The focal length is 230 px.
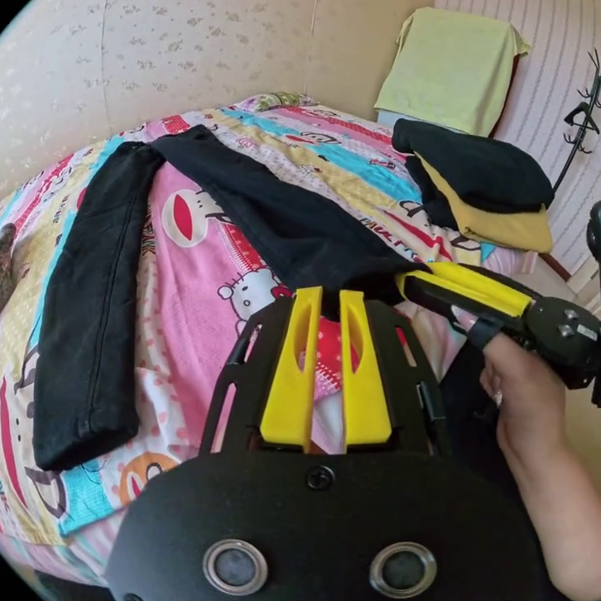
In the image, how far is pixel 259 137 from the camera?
79.9 cm

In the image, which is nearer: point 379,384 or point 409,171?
point 379,384

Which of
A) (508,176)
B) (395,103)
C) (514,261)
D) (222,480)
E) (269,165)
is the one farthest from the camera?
(395,103)

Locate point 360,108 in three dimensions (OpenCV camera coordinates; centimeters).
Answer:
(49.9, -179.3, 170.4)

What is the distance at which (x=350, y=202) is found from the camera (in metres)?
0.48

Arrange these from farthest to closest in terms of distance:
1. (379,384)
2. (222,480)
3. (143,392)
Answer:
(143,392) → (379,384) → (222,480)

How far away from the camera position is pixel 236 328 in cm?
26.6

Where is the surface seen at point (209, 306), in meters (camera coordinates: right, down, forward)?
(-0.118, 0.008, 0.292)

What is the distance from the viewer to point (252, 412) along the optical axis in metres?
0.07

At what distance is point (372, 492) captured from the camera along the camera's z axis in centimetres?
4.2

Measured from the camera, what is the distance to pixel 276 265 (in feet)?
0.98

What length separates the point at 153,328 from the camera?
0.27 meters

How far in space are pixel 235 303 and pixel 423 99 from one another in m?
2.23

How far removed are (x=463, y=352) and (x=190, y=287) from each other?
0.41m

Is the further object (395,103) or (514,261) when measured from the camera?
(395,103)

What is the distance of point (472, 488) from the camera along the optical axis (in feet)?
0.12

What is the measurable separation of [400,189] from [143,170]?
0.73m

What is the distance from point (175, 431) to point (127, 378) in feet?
0.27

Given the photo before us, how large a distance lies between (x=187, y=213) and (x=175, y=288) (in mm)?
217

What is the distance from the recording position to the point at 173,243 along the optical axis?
0.39 m

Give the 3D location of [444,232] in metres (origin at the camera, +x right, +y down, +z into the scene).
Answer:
(0.282, -0.138, 0.396)

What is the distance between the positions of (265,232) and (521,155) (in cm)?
62.3
